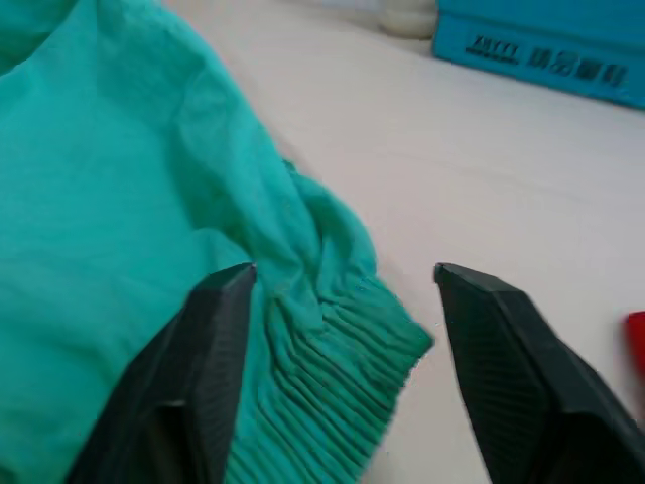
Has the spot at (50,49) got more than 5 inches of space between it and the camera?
yes
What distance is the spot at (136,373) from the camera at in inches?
2.5
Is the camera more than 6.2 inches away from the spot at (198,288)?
no
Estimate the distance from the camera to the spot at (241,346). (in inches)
3.2
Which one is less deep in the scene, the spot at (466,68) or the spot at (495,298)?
spot at (495,298)
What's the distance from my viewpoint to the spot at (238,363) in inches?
3.1
